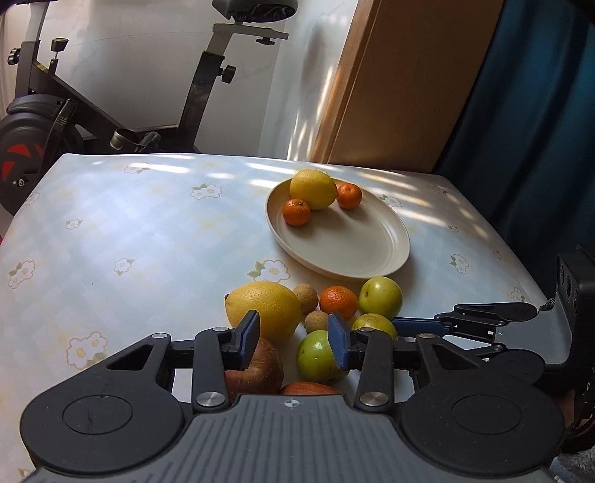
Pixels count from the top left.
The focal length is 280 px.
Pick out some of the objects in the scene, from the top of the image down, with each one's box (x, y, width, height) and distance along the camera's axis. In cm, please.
1. yellow lemon: [289, 169, 49, 41], 34.9 cm
2. beige plate: [265, 180, 145, 101], 36.9 cm
3. green apple: [358, 276, 45, 44], 25.9 cm
4. yellow lemon: [225, 281, 77, 63], 21.1 cm
5. orange tangerine: [319, 286, 39, 34], 25.8 cm
6. green apple: [351, 314, 47, 25], 23.4 cm
7. green apple: [296, 330, 48, 53], 20.2 cm
8. red apple: [225, 337, 59, 64], 17.0 cm
9. red apple: [279, 382, 62, 14], 17.6 cm

